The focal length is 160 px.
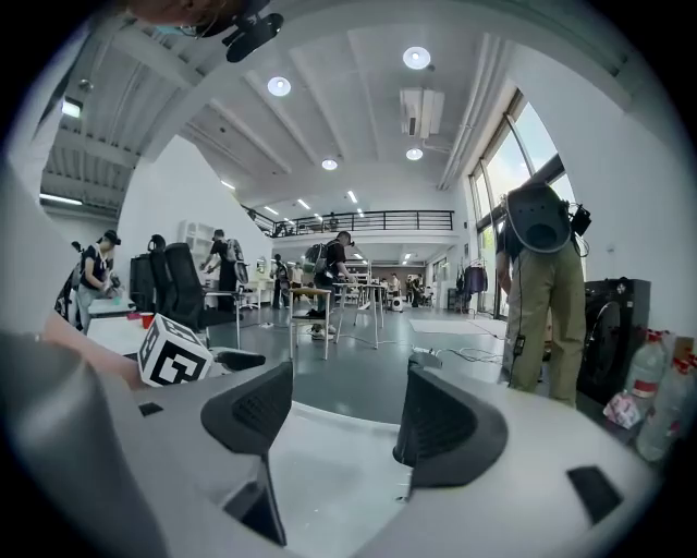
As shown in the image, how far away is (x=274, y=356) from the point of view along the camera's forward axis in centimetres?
154.7

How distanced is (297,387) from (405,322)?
287.0 centimetres

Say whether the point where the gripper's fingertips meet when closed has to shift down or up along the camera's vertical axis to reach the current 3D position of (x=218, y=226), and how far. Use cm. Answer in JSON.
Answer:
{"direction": "up", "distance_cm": 134.3}

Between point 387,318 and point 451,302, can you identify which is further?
point 451,302

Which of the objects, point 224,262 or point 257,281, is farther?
point 257,281

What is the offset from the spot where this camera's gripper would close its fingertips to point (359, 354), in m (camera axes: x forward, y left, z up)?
(1.629, -0.137, -0.746)

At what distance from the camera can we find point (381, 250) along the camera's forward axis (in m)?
6.74

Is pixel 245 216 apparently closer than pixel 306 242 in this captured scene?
Yes

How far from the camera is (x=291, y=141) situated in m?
4.69

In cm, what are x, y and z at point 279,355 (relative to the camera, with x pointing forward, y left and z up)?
(158.9, 73.0, -77.6)

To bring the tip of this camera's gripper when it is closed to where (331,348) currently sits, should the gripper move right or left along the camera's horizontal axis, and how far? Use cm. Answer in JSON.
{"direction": "left", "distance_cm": 19.3}

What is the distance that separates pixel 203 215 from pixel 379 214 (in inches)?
222.97

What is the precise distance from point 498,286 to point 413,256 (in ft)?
12.41

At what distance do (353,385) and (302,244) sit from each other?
6.22 m

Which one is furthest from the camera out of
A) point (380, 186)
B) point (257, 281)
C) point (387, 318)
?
point (380, 186)

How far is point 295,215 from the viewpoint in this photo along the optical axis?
6900 mm

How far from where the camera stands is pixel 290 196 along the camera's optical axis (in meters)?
6.52

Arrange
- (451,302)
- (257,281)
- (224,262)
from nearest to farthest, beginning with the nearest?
(224,262) → (257,281) → (451,302)

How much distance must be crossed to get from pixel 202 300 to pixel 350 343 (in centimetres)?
169.6

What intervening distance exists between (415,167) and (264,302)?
7.65 meters

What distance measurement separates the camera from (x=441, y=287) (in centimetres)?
584.9

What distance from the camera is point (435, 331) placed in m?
2.59

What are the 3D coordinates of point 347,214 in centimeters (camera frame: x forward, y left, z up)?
(627.2, 0.9, 273.4)

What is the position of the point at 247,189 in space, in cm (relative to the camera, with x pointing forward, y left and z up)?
(675.4, 496.3, 463.2)

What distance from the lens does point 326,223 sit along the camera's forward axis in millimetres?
6597

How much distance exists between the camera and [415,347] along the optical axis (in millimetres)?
1953

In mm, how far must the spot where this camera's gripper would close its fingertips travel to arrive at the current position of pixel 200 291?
1333
